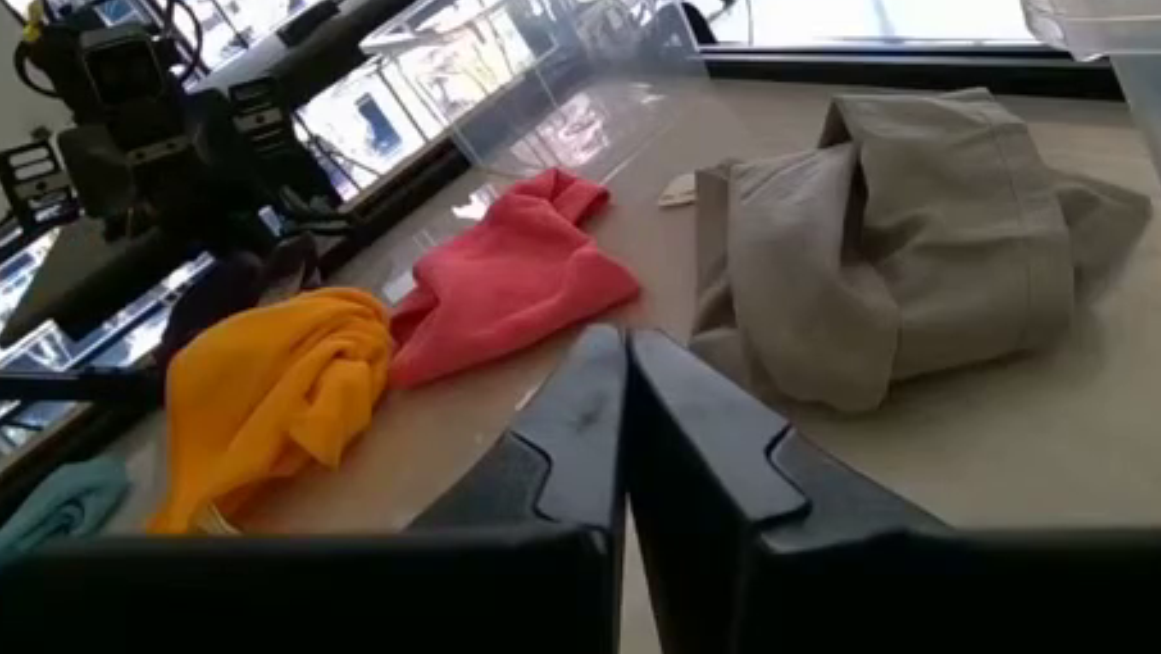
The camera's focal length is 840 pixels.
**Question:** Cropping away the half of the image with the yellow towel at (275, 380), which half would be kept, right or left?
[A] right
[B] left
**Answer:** A

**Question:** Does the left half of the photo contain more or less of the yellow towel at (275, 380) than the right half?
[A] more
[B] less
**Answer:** A

